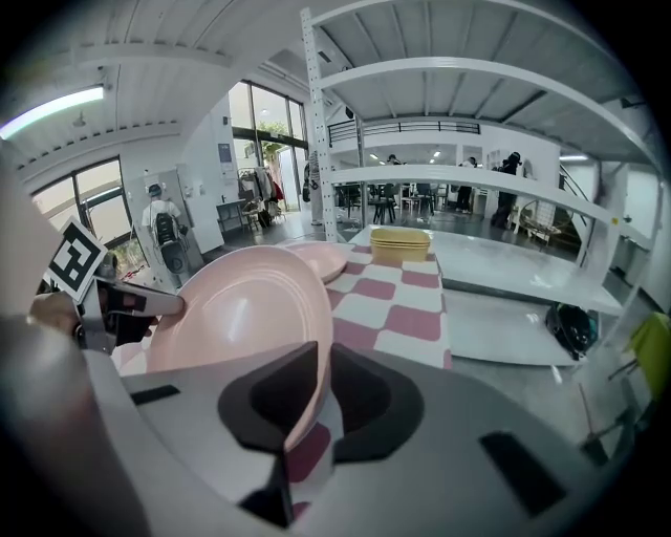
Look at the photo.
(1) I need the actual distance from the surface at (433, 364) to the surface at (451, 171), not the on-screen one.
Solution: approximately 58.0 centimetres
(2) How far into the scene is the surface at (364, 337), counting from the camera?
Solution: approximately 21.4 centimetres
(3) What's the camera depth reading for the surface at (305, 147)?
Solution: approximately 519.7 centimetres
(4) the depth at the surface at (211, 353)?
Solution: approximately 14.6 centimetres
(5) I need to know which is nearer the camera, the surface at (391, 262) or the surface at (433, 364).
Solution: the surface at (433, 364)
